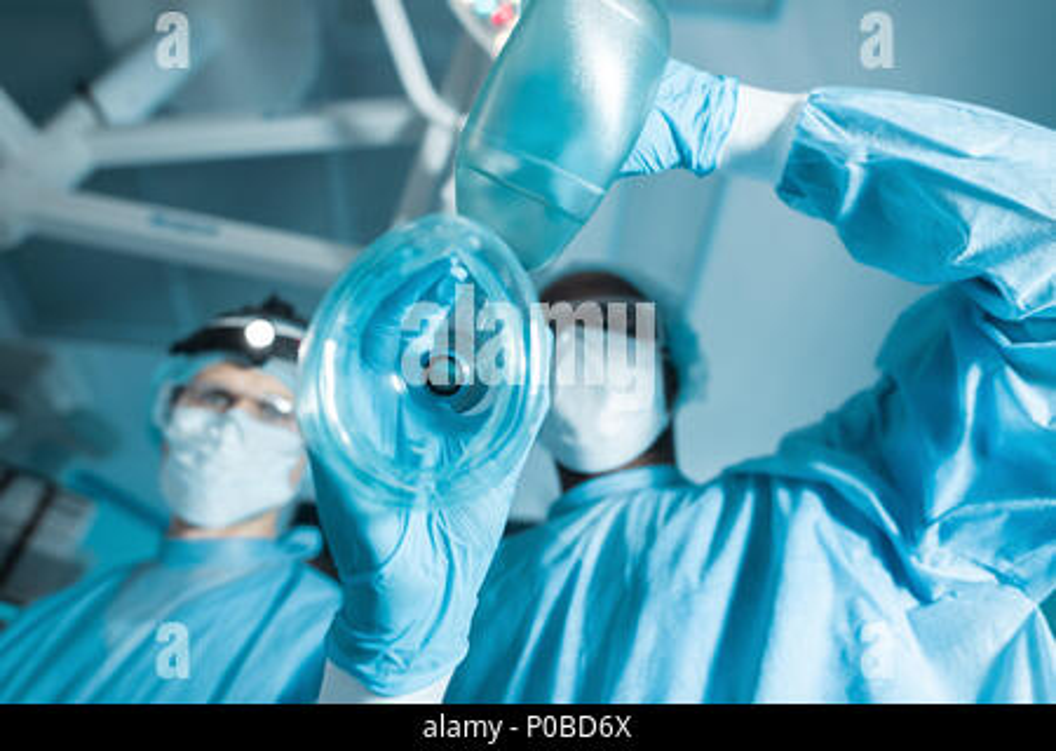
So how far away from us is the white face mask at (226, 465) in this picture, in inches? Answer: The camera is 38.6 inches from the white face mask at (226, 465).
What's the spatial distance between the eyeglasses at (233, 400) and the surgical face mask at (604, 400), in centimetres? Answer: Around 41.5 centimetres, point to point.
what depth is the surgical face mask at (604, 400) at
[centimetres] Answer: Looks like 88.3 centimetres.
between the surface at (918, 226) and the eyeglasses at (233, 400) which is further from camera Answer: The eyeglasses at (233, 400) is deeper.
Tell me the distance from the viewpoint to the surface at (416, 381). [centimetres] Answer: Maybe 61.7 centimetres.
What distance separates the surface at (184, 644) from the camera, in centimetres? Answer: Its depth is about 94.1 centimetres.
